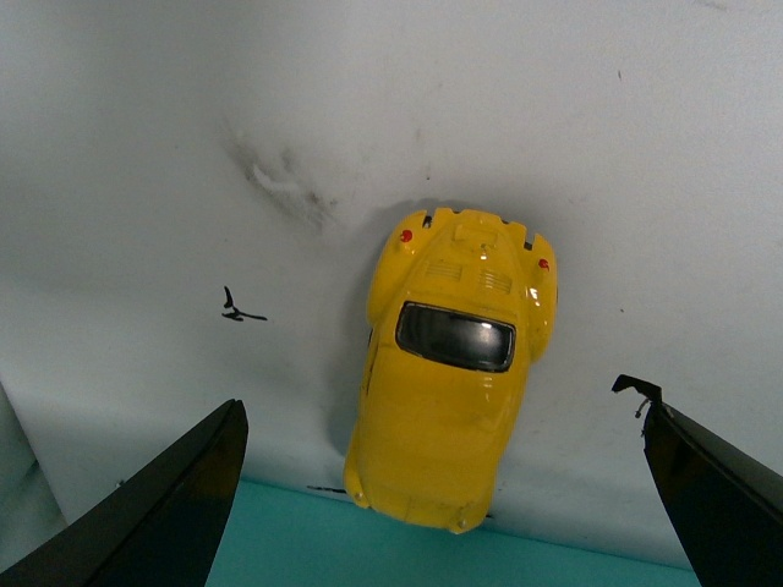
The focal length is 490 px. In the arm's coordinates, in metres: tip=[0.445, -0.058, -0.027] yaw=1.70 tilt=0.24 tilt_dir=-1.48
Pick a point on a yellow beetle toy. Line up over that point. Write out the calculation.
Yellow beetle toy: pixel (453, 368)
Spot straight below the gripper: (438, 382)
Offset right in the image ≈ 0.002 m
Offset up in the image ≈ 0.003 m
Image right, in the arm's axes = (cos(yaw), sin(yaw)) = (cos(1.70), sin(1.70)) = (-0.129, 0.992)
Image up, in the arm's axes = (-sin(yaw), cos(yaw)) = (-0.992, -0.129)
Move = offset right × image right + offset up × image up = 0.002 × (-0.129, 0.992) + 0.003 × (-0.992, -0.129) = (-0.003, 0.002) m
New position = tip + move = (0.445, -0.058) + (-0.003, 0.002) = (0.442, -0.056) m
Distance to move = √((-0.003)² + 0.002²) = 0.004 m
Already lined up (within 0.02 m)? 0.004 < 0.02, so yes
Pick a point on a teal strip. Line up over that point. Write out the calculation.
Teal strip: pixel (368, 557)
Spot straight below the gripper: (438, 382)
Offset right in the image ≈ -0.019 m
Offset up in the image ≈ -0.091 m
Image right, in the arm's axes = (cos(yaw), sin(yaw)) = (cos(1.70), sin(1.70)) = (-0.129, 0.992)
Image up, in the arm's axes = (-sin(yaw), cos(yaw)) = (-0.992, -0.129)
Move = offset right × image right + offset up × image up = -0.019 × (-0.129, 0.992) + (-0.091) × (-0.992, -0.129) = (0.093, -0.007) m
New position = tip + move = (0.445, -0.058) + (0.093, -0.007) = (0.538, -0.065) m
Distance to move = √(0.093² + (-0.007)²) = 0.093 m
Already lined up (within 0.02 m)? 0.093 ≥ 0.02, so no
